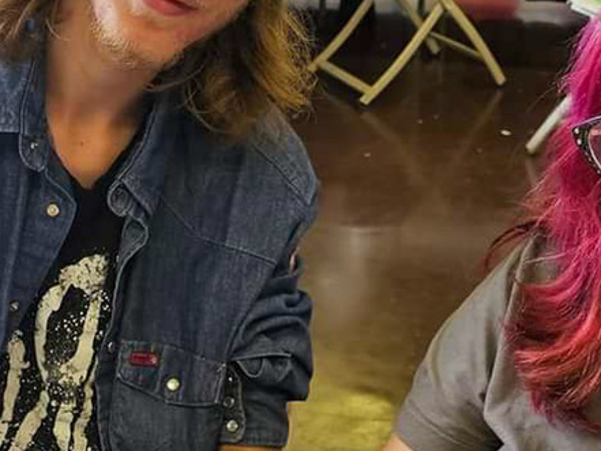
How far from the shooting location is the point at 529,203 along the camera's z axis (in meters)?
1.22

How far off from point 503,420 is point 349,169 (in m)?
3.16

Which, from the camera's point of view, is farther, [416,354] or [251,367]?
[416,354]

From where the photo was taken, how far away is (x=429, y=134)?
15.0 ft

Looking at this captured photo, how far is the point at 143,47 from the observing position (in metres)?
1.23

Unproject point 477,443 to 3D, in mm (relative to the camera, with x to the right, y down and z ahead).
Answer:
(187, 230, 1162)

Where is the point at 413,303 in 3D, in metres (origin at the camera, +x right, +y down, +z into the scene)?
(0.34, 0.24, 3.36)

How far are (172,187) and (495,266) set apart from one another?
0.39 m

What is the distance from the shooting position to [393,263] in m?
3.58

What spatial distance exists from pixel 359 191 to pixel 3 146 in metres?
2.86

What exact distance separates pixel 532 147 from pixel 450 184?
442 millimetres

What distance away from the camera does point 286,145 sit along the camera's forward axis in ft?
4.61

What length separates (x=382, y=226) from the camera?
150 inches

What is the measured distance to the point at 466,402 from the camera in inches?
45.2

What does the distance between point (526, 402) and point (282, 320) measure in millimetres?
345

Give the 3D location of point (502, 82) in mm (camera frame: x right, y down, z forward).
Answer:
(903, -637, 5076)

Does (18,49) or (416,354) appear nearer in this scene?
(18,49)

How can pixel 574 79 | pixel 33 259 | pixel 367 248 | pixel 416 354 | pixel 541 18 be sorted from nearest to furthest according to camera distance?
pixel 574 79, pixel 33 259, pixel 416 354, pixel 367 248, pixel 541 18

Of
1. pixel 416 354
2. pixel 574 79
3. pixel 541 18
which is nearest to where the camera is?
pixel 574 79

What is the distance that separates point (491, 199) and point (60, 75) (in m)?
2.88

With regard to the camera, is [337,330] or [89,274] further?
[337,330]

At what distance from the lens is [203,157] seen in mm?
1360

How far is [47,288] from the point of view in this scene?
130 centimetres
